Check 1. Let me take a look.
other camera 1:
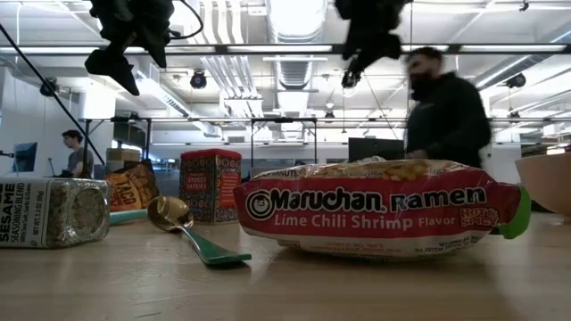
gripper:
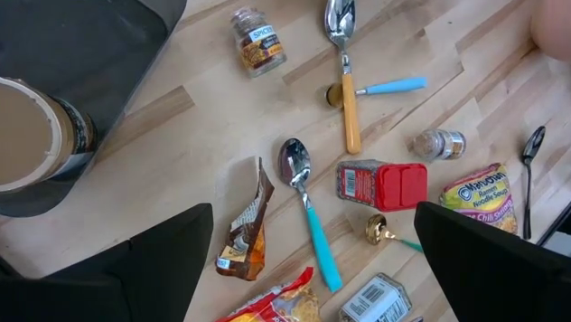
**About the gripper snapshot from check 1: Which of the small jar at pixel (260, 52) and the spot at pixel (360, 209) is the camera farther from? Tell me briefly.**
The spot at pixel (360, 209) is further away.

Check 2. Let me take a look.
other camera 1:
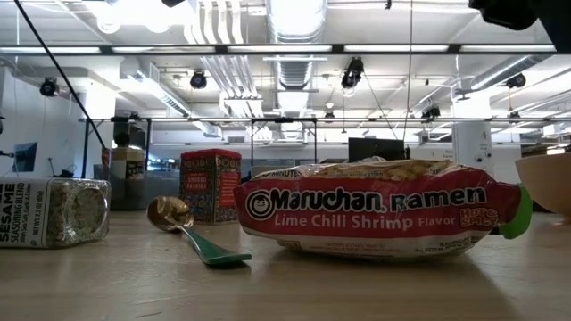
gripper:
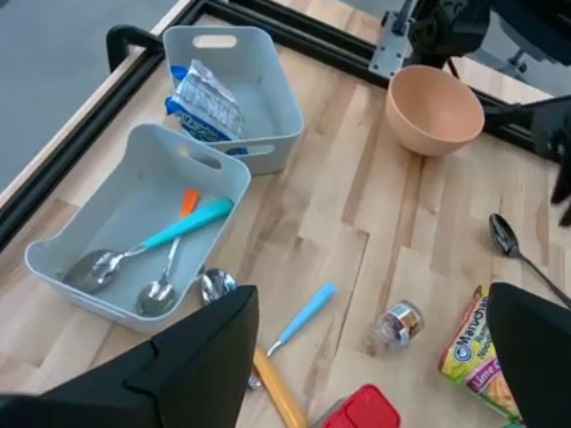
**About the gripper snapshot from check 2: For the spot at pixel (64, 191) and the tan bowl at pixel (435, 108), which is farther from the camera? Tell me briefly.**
The tan bowl at pixel (435, 108) is more distant.

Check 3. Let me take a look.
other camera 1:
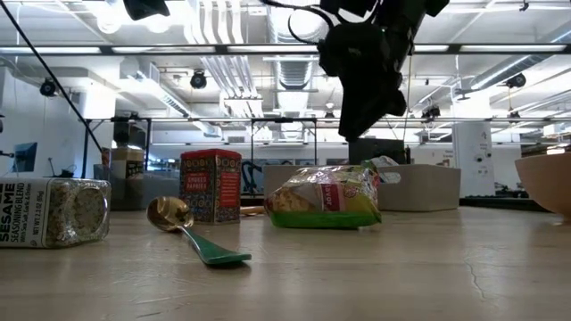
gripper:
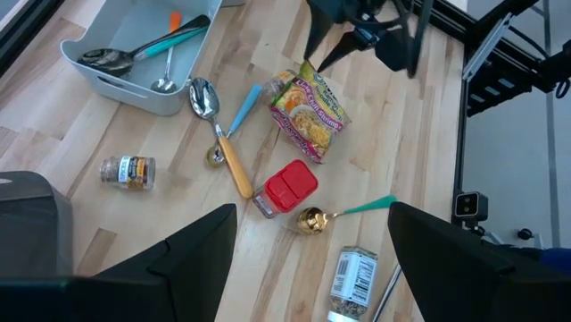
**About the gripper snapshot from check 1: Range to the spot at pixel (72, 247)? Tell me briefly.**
It's 26.1 centimeters away.

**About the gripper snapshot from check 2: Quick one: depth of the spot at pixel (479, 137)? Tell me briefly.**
It's roughly 70.0 centimeters from the lens.

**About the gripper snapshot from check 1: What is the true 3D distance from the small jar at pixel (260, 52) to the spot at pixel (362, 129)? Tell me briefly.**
Around 16.7 centimeters, point to point.

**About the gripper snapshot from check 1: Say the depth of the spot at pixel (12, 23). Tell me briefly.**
About 23.6 centimeters.

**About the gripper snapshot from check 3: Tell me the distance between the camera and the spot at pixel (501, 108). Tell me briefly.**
About 202.1 centimeters.

